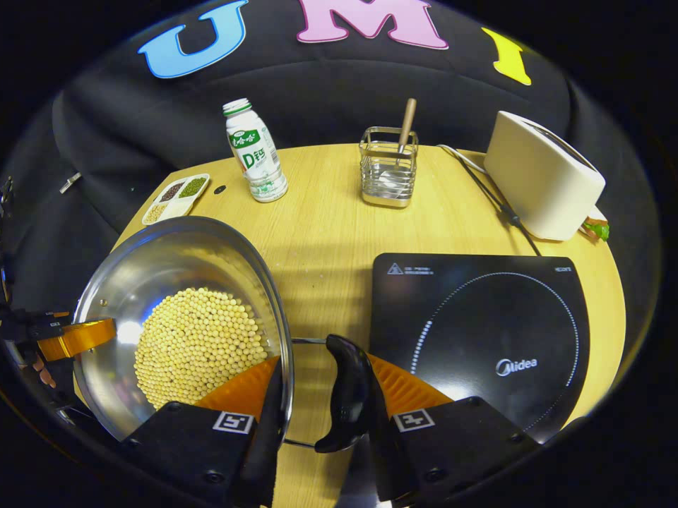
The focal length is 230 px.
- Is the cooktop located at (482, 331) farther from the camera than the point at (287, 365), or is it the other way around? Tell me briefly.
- Probably the cooktop located at (482, 331).
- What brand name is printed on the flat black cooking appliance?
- The word Midea is printed on it.
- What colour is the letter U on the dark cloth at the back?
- The letter U is light blue.
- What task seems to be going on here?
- A metal pan holding small round beans seems to be being handled or moved by the grippers.
